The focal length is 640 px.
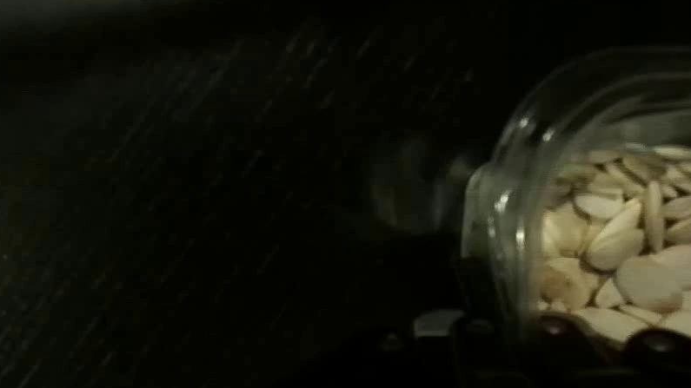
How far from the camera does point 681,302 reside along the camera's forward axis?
165mm

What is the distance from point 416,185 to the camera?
0.575 feet

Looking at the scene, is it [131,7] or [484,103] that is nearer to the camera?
[131,7]

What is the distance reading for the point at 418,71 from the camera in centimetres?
17.2

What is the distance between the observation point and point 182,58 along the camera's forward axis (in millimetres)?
159

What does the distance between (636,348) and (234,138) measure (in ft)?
0.34

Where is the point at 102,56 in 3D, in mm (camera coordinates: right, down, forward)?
(-58, -32, 155)

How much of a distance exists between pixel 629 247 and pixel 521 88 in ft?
0.17

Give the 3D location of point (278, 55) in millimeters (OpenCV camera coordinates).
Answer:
(-17, -35, 164)

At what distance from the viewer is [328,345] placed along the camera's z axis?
0.17 meters

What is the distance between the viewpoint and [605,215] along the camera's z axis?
165mm

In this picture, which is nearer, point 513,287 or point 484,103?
point 513,287

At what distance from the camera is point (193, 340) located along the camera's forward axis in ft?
0.55

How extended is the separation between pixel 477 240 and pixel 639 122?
0.05 metres

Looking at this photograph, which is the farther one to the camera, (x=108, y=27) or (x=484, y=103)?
(x=484, y=103)

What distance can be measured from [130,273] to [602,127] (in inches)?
5.02

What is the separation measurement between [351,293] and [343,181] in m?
0.03

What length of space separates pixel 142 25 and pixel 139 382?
90 millimetres

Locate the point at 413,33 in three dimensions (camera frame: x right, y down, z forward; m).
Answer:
(0.018, -0.042, 0.171)

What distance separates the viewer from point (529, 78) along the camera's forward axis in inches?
7.04

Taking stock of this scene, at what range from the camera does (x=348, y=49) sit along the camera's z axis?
16.8cm
